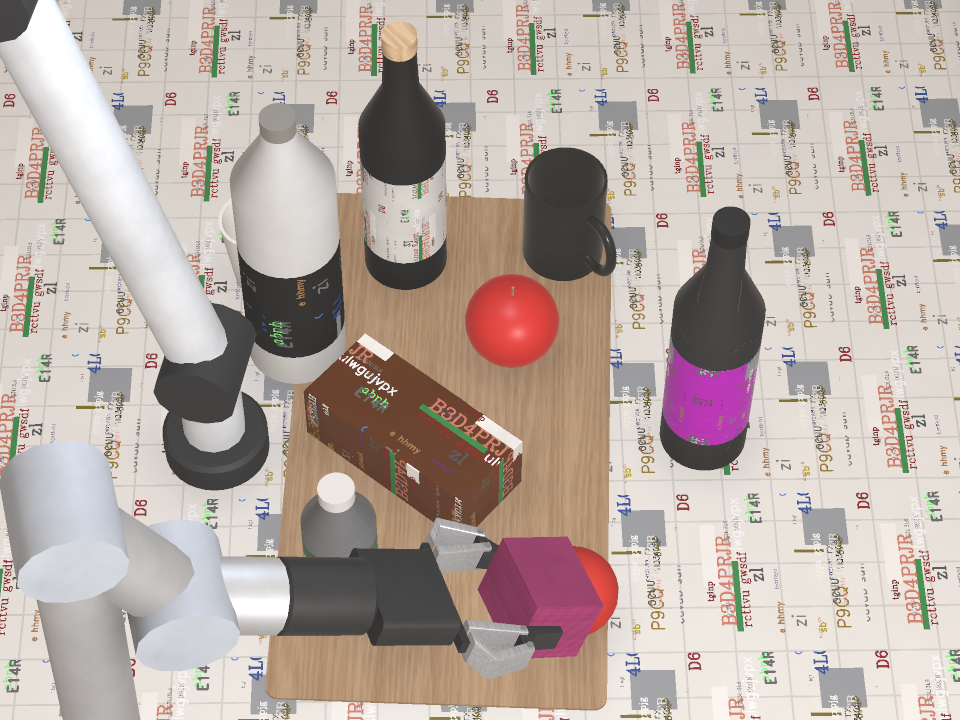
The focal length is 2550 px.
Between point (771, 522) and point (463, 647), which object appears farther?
point (771, 522)

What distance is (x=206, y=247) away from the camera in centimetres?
237.2

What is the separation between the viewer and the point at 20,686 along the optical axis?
210.3cm

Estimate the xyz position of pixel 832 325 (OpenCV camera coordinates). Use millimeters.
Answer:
(321, -31, 2323)

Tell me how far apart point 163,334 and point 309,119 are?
46.0cm

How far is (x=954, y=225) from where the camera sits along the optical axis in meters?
2.391

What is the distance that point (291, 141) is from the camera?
2.060 meters

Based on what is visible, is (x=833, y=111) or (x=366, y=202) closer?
(x=366, y=202)

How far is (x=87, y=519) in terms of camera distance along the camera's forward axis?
1566 mm

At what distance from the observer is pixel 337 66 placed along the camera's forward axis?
8.215 feet

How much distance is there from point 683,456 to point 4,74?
78.8 centimetres

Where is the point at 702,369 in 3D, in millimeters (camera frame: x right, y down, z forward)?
(184, 8, 2110)

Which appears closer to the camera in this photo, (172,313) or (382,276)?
(172,313)

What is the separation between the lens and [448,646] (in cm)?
212.4

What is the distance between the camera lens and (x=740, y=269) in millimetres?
2040

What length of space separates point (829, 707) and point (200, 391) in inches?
22.81

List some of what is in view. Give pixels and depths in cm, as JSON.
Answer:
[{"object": "bottle", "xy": [713, 352], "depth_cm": 208.7}]

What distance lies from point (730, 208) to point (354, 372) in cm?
38.5
